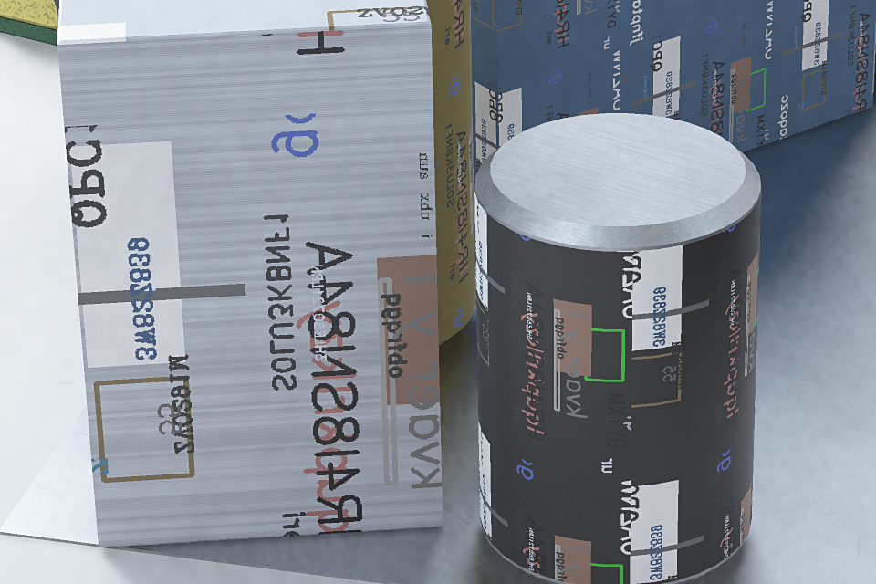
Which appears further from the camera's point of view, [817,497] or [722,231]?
[817,497]

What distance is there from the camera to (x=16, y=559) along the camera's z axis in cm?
89.9

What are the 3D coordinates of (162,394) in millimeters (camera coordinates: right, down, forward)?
(-73, 27, 880)

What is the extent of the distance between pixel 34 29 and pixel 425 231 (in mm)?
375

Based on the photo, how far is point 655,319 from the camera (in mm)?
833

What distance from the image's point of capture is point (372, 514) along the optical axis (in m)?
0.903

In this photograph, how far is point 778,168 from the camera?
43.24 inches

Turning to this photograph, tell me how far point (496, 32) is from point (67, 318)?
0.160 metres

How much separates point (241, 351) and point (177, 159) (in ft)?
0.194

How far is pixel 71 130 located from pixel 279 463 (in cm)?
11.4

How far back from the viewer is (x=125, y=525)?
2.948 ft

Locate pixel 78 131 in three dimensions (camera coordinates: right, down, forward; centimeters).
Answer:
(-9.1, -4.1, 84.2)

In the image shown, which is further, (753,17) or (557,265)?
(753,17)

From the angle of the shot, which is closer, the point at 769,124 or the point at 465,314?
the point at 465,314

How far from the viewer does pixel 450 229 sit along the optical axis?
0.973 meters

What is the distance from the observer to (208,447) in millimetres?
889

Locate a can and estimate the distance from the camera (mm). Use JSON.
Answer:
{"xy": [617, 349], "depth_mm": 836}

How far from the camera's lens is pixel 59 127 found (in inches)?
44.86
